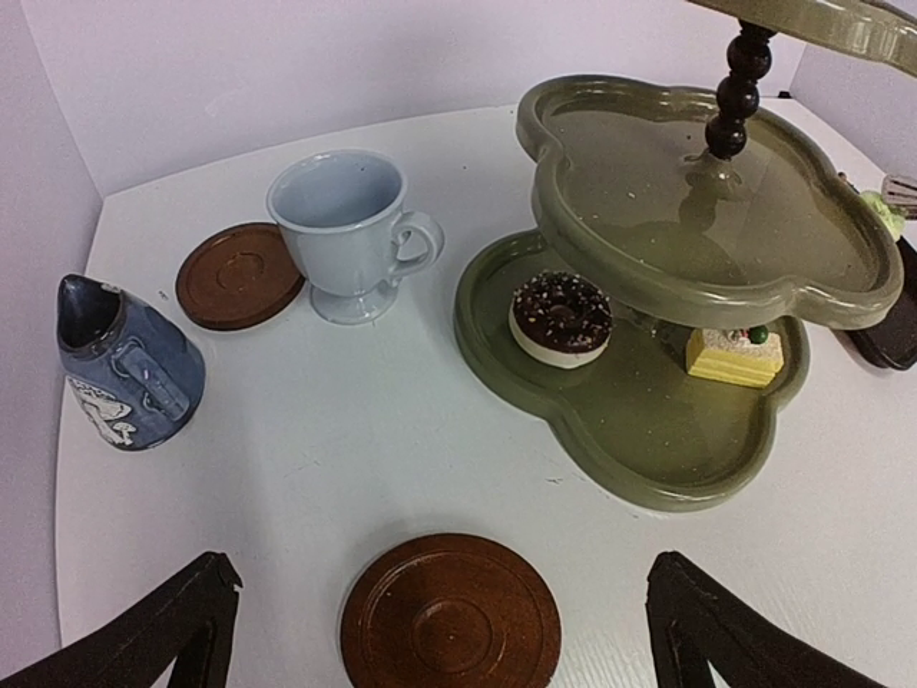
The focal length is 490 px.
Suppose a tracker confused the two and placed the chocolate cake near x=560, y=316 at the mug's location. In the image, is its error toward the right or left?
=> left
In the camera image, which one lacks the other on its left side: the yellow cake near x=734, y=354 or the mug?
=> the mug
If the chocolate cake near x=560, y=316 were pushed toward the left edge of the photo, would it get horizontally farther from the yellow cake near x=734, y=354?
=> yes
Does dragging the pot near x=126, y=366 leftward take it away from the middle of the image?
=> yes
